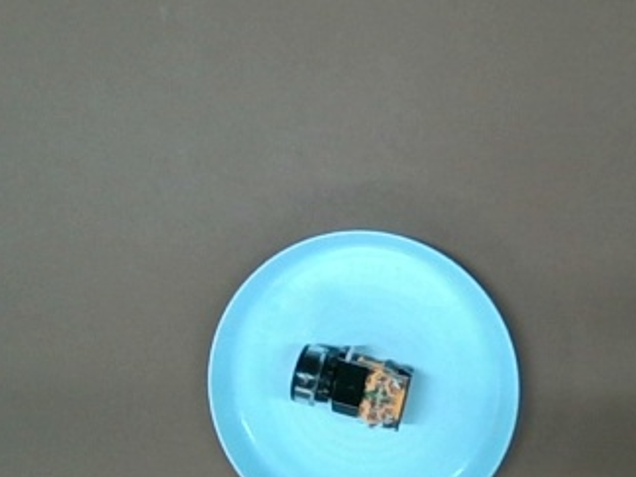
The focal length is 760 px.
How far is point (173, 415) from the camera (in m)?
0.484
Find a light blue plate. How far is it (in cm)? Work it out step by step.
Pixel: (385, 295)
Edges: (209, 385), (517, 385)
Size in the image = 517 - 209 = 308 px
Physical size: about 18.6 cm
Distance = focal length * physical size / size in the image = 760 * 18.6 / 308 = 45.9 cm
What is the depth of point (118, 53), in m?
0.469
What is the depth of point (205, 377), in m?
0.480
